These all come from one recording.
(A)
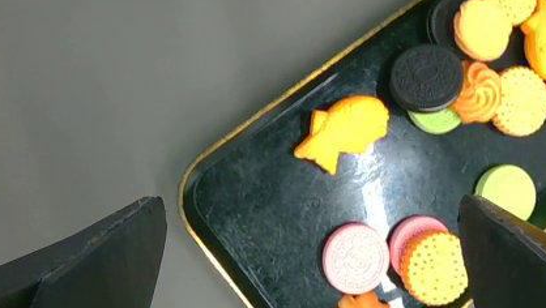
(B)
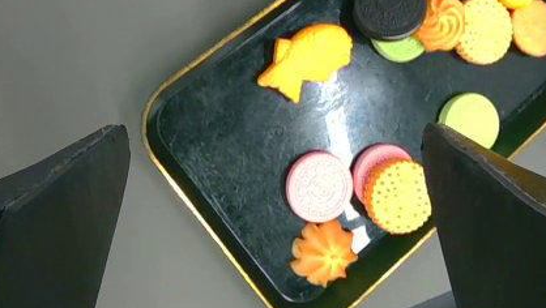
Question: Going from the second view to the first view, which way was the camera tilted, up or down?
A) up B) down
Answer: A) up

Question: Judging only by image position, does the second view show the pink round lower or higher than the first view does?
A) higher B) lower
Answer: A) higher

